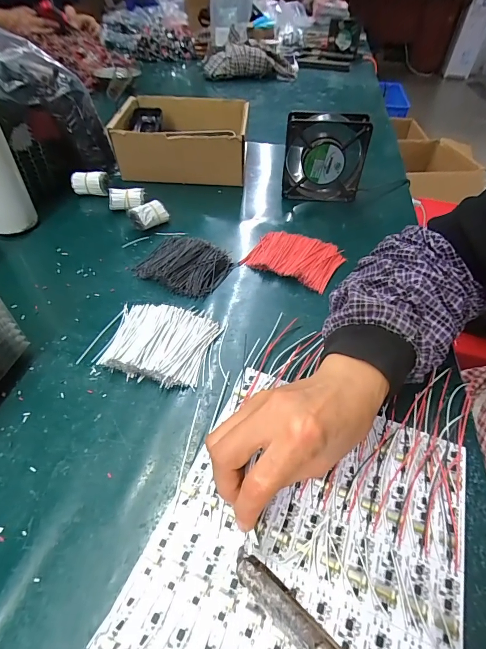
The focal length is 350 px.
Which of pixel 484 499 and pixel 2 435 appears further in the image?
pixel 2 435

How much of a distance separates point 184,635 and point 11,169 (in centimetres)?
54.4

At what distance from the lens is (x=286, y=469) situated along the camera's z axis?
0.677 feet

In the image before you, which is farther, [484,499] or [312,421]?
[484,499]

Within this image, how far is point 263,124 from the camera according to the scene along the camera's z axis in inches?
31.63

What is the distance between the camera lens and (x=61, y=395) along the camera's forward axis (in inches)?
12.56

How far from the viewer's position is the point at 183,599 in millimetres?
216

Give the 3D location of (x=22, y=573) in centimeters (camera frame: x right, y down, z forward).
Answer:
(-14.3, 16.1, 22.5)

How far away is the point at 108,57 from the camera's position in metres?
1.524

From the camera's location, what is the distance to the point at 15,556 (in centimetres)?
23.1

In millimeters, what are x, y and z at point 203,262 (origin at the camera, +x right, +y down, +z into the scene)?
(-49, -78, 437)

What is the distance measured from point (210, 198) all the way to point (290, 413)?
18.33 inches

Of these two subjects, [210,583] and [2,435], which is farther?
[2,435]

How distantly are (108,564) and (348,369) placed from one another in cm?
21.2

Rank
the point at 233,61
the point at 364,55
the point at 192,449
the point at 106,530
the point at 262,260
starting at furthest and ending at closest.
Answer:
the point at 364,55 > the point at 233,61 > the point at 262,260 > the point at 192,449 > the point at 106,530

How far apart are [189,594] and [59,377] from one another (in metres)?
0.218

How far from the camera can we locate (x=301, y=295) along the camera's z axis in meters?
0.419

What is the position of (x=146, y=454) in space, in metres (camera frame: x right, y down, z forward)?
(-0.079, 0.106, 0.284)

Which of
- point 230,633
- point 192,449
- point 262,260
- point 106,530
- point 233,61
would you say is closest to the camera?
point 230,633

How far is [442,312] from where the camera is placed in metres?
0.301

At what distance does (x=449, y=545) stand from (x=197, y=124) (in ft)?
2.558

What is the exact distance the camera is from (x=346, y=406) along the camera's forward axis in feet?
0.777

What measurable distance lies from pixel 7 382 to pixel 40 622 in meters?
0.200
